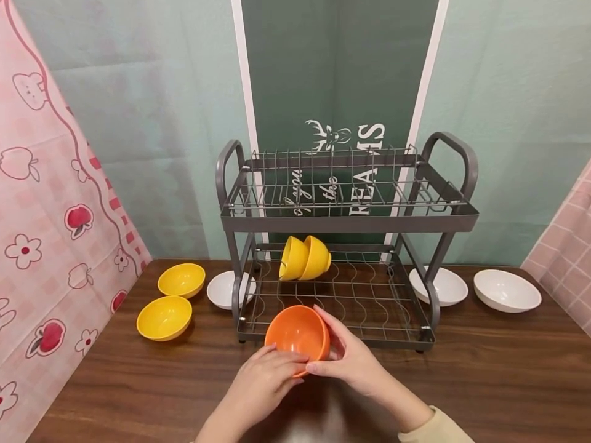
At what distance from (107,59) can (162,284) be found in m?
0.517

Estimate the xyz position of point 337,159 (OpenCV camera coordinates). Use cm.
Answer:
(8.6, -14.2, 60.0)

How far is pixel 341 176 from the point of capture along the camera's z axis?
2.067ft

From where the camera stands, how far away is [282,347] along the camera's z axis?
1.459 feet

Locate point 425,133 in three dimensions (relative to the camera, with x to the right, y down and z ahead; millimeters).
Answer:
(247, -189, 576)

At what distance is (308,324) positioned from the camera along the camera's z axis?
1.526 ft

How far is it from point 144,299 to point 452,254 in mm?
810

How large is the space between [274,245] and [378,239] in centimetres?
25.9

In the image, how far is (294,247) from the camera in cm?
61.0

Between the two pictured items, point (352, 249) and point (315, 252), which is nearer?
point (315, 252)

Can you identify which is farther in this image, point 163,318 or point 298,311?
point 163,318

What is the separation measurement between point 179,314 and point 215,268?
21.1 cm

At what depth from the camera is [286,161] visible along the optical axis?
1.929 ft

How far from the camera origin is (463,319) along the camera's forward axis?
63.9 cm

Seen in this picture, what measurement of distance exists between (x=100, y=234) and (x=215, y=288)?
0.946 ft

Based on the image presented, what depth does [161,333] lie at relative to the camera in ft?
1.771

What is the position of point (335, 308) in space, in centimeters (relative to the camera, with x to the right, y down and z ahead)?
(8.9, 21.9, 65.8)

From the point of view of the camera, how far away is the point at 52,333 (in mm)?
475

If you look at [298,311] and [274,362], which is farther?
[298,311]

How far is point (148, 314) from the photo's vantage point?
559 mm

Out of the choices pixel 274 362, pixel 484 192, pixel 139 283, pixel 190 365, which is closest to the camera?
pixel 274 362

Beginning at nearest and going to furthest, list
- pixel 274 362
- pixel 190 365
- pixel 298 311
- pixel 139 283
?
pixel 274 362
pixel 298 311
pixel 190 365
pixel 139 283

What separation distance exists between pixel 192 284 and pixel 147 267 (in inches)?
7.77
